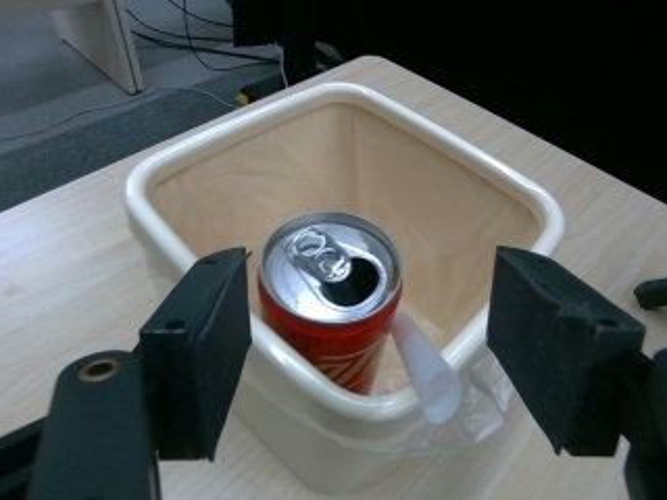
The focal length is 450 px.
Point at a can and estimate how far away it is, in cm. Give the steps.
Position in the image: (330, 269)
Opposite edges: (260, 274), (393, 315)
Apparent size = √((393 - 260)² + (315 - 274)²) = 139 px
True size ≈ 5.1 cm
Distance from the camera = focal length × true size / apparent size = 450 × 5.1 / 139 = 16.5 cm
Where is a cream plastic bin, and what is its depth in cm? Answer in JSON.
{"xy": [330, 151], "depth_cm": 28.6}
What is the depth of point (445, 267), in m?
0.289
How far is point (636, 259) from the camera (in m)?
0.403
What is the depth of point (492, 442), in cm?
28.7
